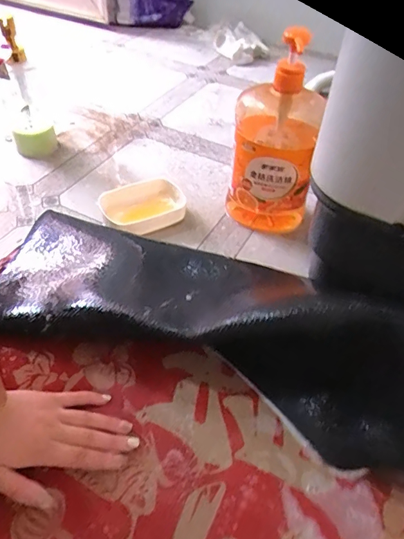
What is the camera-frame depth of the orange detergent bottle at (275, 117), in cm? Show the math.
Opposite edges: (296, 26), (255, 230)
Real size parallel to the image plane ≈ 28.8 cm
Apparent size = √((296 − 255)² + (230 − 26)²) = 208 px
Focal length ≈ 430 px
Depth = focal length × real size ÷ apparent size = 430 × 28.8 ÷ 208 = 59.5 cm
